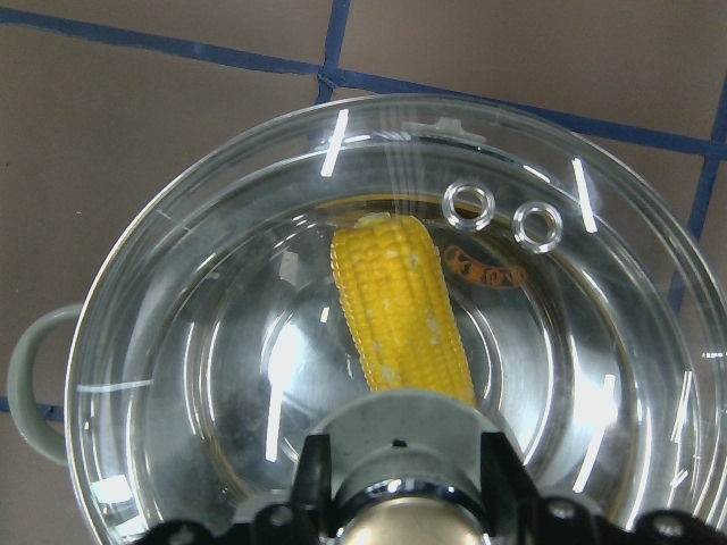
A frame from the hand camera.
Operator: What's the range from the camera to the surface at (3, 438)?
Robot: roughly 13.4 in
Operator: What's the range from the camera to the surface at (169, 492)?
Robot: roughly 8.5 in
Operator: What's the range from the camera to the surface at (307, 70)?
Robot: roughly 12.3 in
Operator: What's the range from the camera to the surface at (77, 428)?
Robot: roughly 7.5 in
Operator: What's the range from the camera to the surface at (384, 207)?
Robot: roughly 8.9 in
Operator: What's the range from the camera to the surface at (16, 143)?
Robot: roughly 12.5 in
